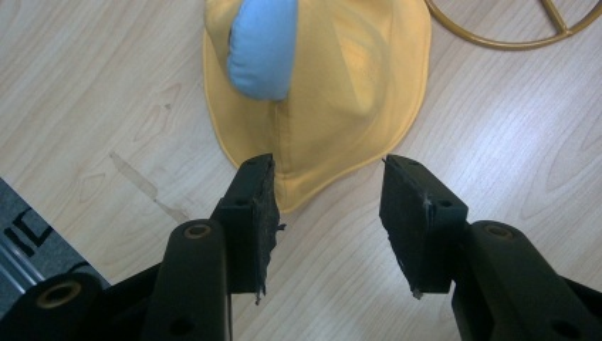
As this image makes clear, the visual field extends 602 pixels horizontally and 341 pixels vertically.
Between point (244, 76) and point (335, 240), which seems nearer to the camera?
point (244, 76)

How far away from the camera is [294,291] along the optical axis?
24.1 centimetres

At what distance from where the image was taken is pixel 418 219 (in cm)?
7.8

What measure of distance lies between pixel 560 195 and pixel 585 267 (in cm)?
5.4

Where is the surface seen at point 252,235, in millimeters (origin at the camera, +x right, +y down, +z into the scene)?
(-12, 16, 77)

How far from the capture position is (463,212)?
71 mm

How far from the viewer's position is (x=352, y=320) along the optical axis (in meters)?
0.236

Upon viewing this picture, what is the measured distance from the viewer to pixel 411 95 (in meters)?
0.229

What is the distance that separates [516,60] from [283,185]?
0.203m

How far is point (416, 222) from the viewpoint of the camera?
79 mm

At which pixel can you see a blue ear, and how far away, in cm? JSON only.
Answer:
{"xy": [263, 46], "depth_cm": 11.6}

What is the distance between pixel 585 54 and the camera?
231mm

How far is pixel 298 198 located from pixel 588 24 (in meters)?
0.253

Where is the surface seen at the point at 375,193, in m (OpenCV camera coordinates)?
(0.058, 0.018, 0.240)

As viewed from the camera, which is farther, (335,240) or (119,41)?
(119,41)

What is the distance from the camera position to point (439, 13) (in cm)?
24.1

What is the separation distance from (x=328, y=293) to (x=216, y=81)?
189 millimetres

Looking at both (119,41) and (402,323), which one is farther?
(119,41)
